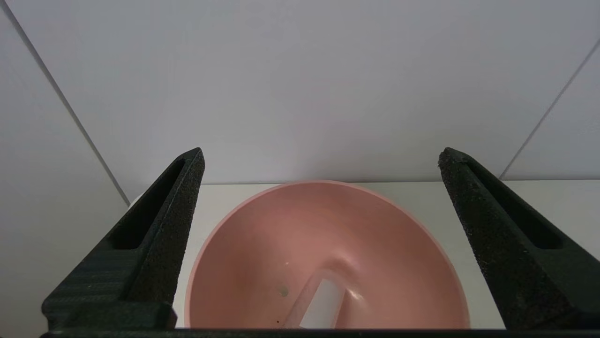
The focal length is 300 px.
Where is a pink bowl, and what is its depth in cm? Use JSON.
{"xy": [323, 254], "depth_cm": 24.0}
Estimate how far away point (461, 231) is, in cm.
27.9
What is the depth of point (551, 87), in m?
0.249
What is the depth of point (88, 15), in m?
0.187
